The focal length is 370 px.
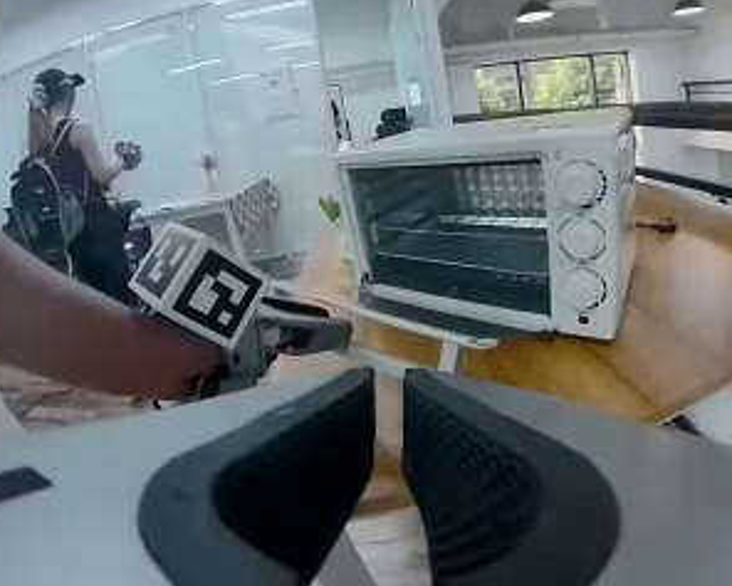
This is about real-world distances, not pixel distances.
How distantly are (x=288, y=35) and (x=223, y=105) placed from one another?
0.825 meters

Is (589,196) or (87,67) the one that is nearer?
(589,196)

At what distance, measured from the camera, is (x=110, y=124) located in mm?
2835

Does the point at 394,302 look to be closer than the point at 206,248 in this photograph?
No

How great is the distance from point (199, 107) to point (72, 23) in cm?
150.3

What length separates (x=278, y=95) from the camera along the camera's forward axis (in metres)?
2.859

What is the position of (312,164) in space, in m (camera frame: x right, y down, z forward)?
(-0.480, -1.101, 3.117)

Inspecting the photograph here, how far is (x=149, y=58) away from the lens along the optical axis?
261.4 cm

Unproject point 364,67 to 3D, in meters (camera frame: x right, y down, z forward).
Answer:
(-0.041, -2.067, 3.043)

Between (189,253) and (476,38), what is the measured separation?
16.693 feet

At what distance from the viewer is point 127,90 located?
272.2cm

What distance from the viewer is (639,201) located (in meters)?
0.777

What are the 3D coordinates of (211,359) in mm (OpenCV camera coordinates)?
(-123, 57, 302)

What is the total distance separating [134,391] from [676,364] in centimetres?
54.2

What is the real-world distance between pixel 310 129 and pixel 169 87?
4.361 ft

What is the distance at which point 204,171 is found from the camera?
3.080m

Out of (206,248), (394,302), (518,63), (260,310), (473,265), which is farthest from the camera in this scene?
(518,63)

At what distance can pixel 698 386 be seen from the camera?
32.8 cm

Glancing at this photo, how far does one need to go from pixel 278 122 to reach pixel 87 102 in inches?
72.66

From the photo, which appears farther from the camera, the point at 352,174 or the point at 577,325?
the point at 352,174

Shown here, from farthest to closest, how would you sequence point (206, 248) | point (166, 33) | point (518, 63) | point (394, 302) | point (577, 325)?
point (518, 63) > point (166, 33) > point (394, 302) > point (577, 325) > point (206, 248)

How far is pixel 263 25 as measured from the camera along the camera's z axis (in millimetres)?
2577

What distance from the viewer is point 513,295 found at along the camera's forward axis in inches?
19.23
